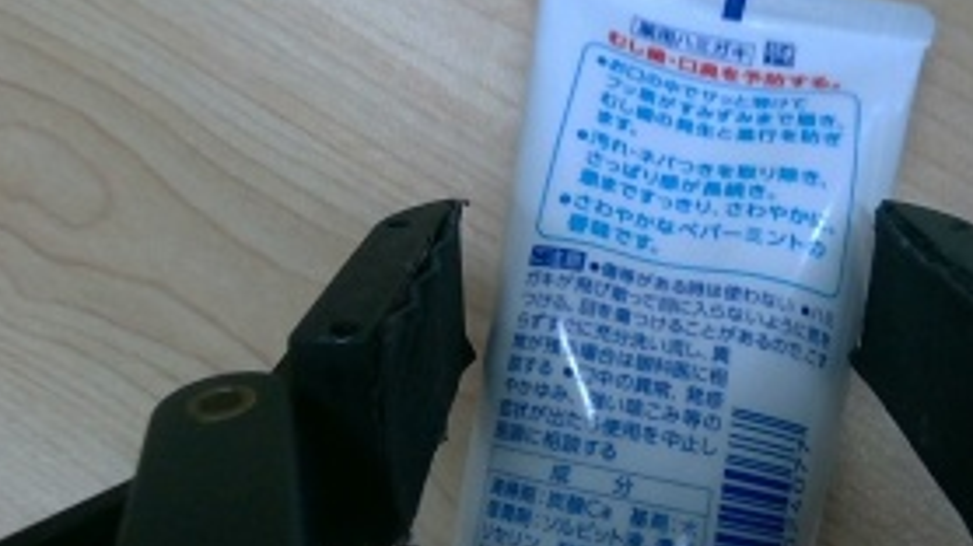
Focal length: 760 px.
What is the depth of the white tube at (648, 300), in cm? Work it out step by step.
Physical size ≈ 4.4 cm
Endpoints: (502, 279), (855, 330)
Size in pixels = √((855 − 502)² + (330 − 279)²) = 357 px
Depth = focal length × physical size / size in pixels = 760 × 4.4 / 357 = 9.4 cm
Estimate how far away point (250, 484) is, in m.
0.056
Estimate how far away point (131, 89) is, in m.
0.125
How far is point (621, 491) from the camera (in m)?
0.087
